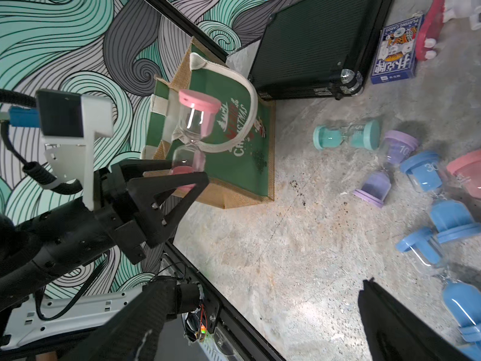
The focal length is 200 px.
In the direction the gripper is pointing, how far off is the pink hourglass at (195, 125)?
(1) 15.9 centimetres (2) 22.3 centimetres (3) 31.2 centimetres (4) 11.4 centimetres
=> 1
In which direction and by how much should the end effector translate sideways to align with the pink hourglass at (195, 125)?
(1) 6.9 centimetres right (2) 6.9 centimetres left
=> 2
What up/down adjustment of the end effector, in its own frame, centers it on the pink hourglass at (195, 125)?
(1) 3.7 centimetres up (2) 3.7 centimetres down
=> 1
